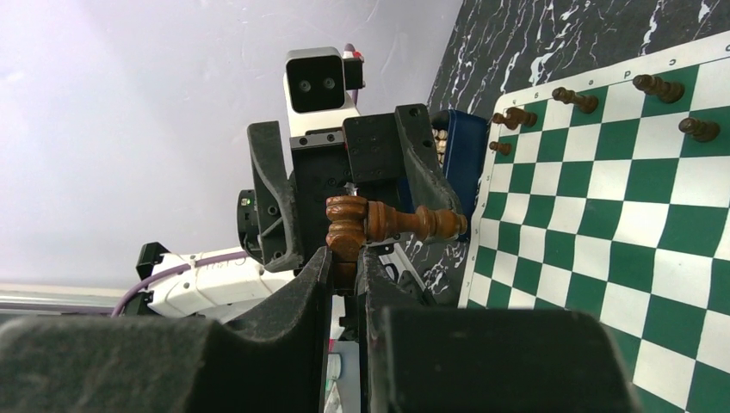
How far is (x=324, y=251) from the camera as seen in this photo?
134 millimetres

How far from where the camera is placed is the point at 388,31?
67.6 centimetres

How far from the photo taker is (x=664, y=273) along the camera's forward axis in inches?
11.32

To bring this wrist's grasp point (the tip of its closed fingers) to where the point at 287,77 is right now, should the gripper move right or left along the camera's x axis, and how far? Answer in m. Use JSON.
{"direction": "left", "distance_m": 0.048}

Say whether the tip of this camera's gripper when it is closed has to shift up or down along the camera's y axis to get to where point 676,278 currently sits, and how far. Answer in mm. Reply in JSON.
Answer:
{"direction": "down", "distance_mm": 34}

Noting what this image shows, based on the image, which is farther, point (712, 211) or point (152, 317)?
point (712, 211)

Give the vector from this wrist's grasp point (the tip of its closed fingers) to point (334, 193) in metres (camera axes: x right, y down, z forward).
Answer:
(-0.014, -0.030, 0.112)

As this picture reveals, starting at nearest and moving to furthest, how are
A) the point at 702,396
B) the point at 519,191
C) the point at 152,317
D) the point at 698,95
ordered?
the point at 152,317, the point at 702,396, the point at 698,95, the point at 519,191

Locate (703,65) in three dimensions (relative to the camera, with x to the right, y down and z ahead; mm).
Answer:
(261, -112, 285)

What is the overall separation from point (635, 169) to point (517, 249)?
0.151 meters

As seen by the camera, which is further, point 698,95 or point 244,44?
point 244,44

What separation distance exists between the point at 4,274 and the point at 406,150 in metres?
0.875

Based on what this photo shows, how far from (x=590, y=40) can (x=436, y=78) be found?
1.074 feet

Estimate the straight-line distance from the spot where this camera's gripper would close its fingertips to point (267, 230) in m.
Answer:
0.095

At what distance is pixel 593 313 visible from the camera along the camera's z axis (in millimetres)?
337

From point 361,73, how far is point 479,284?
1.071 feet

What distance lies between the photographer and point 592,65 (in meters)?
0.379

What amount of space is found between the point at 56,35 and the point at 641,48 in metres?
0.768

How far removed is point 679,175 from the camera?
28.9 cm

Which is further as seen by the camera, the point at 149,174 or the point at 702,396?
the point at 149,174

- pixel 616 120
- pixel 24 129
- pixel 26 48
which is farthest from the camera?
pixel 24 129

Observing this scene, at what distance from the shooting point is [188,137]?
67.8 centimetres

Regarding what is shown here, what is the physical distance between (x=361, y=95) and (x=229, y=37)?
25.1cm

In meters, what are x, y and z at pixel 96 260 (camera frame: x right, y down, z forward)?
(-0.539, 0.100, 0.741)

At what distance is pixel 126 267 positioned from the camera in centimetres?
76.3

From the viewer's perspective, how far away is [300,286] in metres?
0.098

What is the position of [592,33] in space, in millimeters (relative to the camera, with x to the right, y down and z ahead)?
(236, -183, 384)
